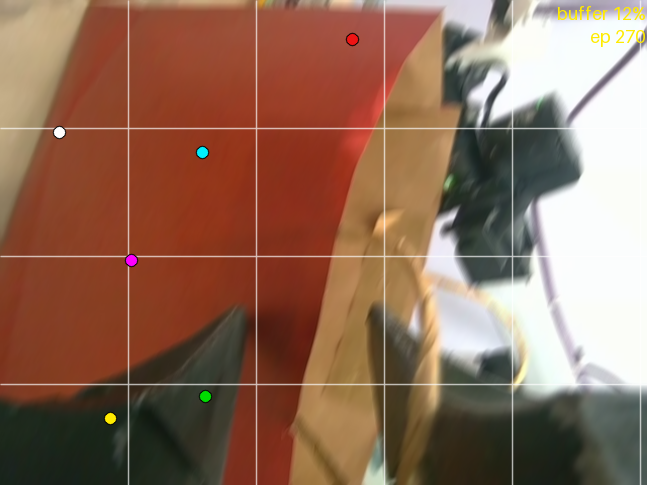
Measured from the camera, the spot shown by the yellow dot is 60 millimetres away.
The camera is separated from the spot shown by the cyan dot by 174 millimetres.
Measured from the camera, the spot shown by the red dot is 164 millimetres away.
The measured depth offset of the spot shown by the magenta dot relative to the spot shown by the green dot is 79 millimetres.
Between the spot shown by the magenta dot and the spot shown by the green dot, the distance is 105 millimetres.
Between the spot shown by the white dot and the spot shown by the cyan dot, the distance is 136 millimetres.
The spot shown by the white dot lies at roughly 244 millimetres from the camera.
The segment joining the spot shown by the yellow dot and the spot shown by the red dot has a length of 160 millimetres.
